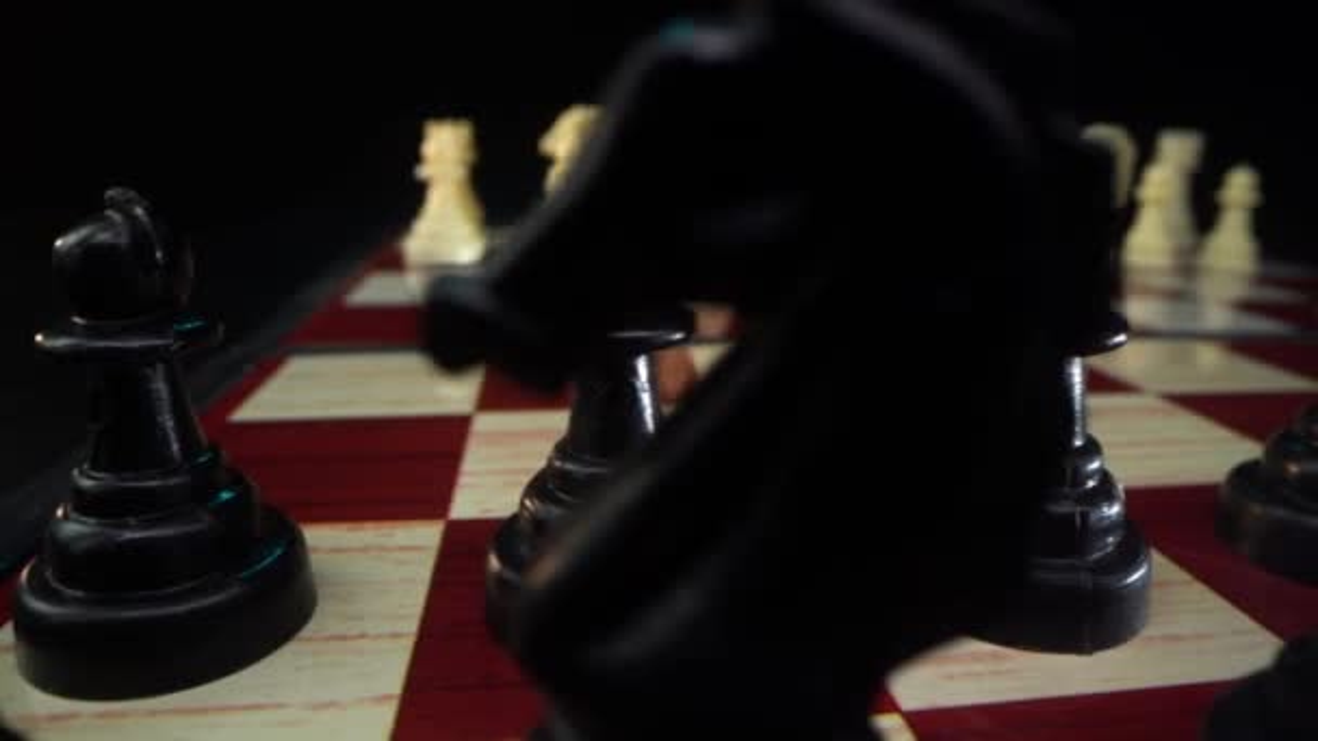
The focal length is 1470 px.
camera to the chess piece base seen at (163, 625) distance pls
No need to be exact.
7 cm
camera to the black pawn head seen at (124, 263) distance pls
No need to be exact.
7 cm
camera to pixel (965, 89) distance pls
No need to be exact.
5 cm
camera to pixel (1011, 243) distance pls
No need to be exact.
5 cm
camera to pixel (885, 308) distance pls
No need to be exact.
5 cm
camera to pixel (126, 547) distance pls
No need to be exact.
7 cm
